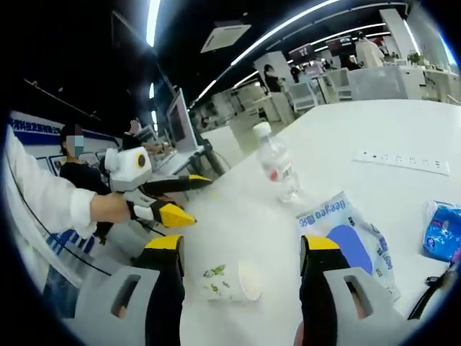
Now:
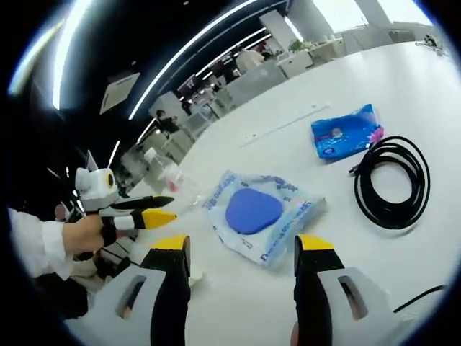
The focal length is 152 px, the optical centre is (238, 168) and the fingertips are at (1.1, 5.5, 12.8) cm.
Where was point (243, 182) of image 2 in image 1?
[350, 218]
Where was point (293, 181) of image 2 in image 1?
[392, 256]
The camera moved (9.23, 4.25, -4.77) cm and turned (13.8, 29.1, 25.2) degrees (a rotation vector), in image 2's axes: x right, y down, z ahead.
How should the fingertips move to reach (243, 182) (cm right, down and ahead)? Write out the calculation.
In image 1: (350, 218)
Lens distortion: too large to triangulate
Estimated depth: about 28.8 cm
Right of the camera = (x - centre x) * depth / focal length = (243 - 238) * 28.8 / 152 = 0.9 cm
Down from the camera = (y - centre y) * depth / focal length = (182 - 168) * 28.8 / 152 = 2.7 cm
From the fingertips = (right, down, depth) - fingertips = (0.9, 2.7, 28.8) - (1.1, 5.5, 12.8) = (-0.2, -2.8, 16.0) cm
Would the fingertips close on that exact spot? no
